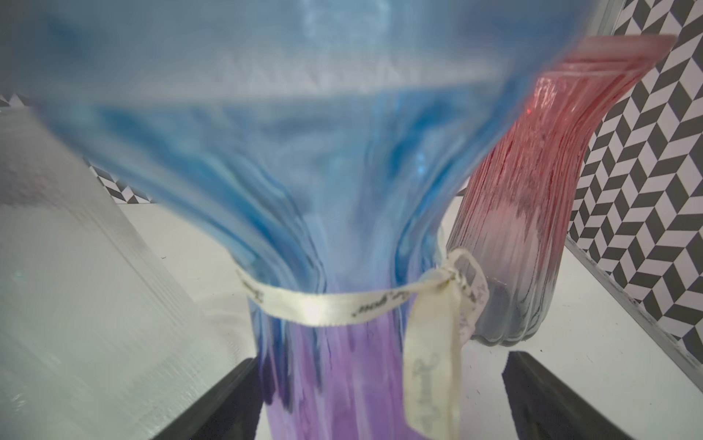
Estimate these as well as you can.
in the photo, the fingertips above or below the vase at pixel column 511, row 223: below
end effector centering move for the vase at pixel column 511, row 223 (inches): 4.0 to the right, 0.4 up
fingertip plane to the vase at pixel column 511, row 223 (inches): 3.8
